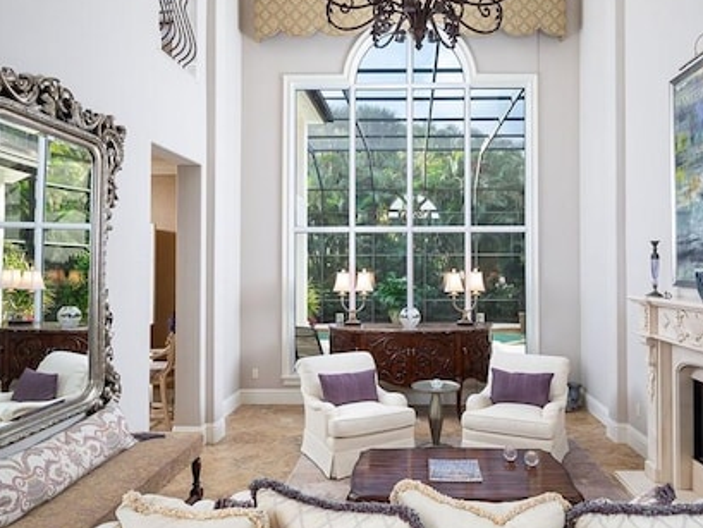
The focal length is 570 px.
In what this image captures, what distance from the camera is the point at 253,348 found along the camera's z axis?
648cm

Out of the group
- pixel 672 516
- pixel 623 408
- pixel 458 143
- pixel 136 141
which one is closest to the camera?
pixel 672 516

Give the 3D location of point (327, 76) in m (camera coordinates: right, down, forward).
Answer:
(-0.25, -2.10, 6.53)

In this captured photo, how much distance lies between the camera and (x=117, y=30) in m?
3.78

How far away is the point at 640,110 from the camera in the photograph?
4.49m

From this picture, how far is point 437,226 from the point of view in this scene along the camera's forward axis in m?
6.44

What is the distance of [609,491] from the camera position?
12.3 feet

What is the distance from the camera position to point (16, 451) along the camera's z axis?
276 centimetres

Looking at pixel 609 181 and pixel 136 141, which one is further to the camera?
pixel 609 181

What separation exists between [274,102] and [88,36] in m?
3.18

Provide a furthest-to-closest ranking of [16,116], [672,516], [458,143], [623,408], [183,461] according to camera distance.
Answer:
1. [458,143]
2. [623,408]
3. [183,461]
4. [16,116]
5. [672,516]

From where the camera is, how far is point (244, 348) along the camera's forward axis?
21.3 ft

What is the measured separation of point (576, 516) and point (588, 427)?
13.4 ft

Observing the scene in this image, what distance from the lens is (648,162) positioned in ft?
14.1

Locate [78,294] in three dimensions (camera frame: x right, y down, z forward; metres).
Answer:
(-1.51, 0.18, 3.34)

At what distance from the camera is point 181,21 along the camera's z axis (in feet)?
16.6

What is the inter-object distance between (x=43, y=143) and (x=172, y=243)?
4979 millimetres

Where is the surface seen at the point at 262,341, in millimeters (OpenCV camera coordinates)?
(-982, 877, 6483)

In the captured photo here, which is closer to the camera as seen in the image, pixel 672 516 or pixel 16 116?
pixel 672 516

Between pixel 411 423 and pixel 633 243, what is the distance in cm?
242

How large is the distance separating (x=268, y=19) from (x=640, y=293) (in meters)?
4.73

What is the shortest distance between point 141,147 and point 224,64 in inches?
78.8

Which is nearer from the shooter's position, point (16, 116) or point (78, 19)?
point (16, 116)
